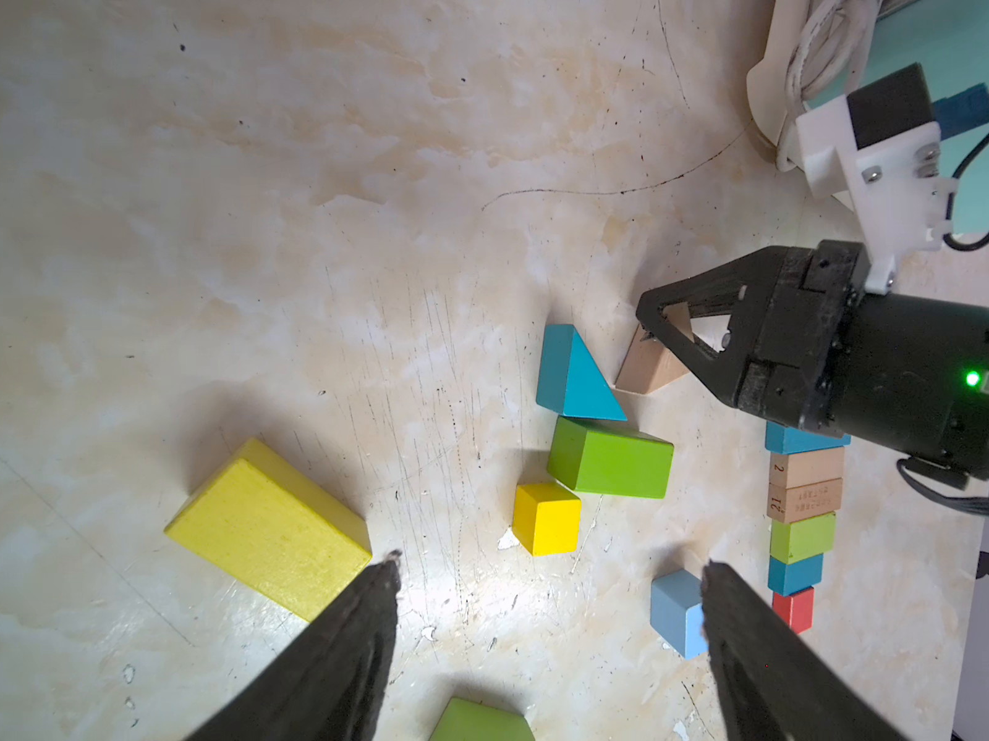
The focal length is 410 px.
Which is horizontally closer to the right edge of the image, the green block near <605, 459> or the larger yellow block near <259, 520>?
the green block
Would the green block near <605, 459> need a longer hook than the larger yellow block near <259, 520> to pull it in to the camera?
yes
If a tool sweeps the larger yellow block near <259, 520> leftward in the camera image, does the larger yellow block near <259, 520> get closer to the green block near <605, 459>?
no
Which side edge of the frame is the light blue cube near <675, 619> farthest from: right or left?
left
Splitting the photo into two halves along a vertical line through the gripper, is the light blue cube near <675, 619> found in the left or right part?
right
